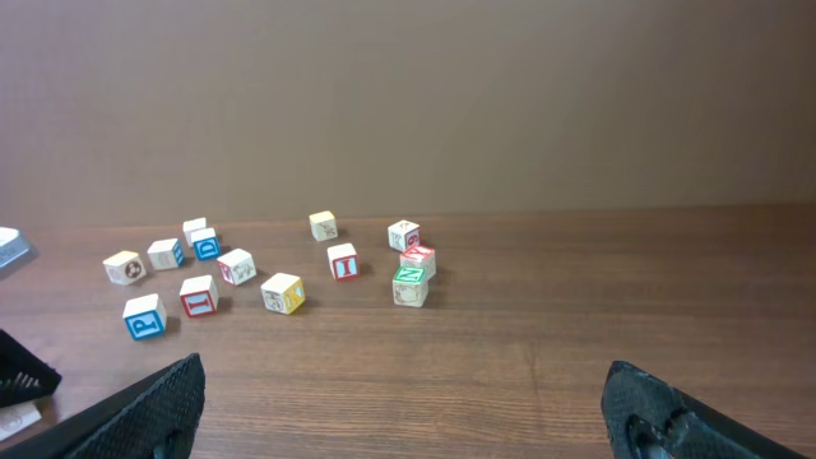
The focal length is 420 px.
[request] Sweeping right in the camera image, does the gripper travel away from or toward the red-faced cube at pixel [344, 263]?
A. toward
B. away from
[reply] B. away from
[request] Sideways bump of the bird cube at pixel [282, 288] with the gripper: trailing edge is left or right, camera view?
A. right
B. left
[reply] A. right
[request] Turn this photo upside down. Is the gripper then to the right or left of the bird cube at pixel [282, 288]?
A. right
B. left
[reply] B. left
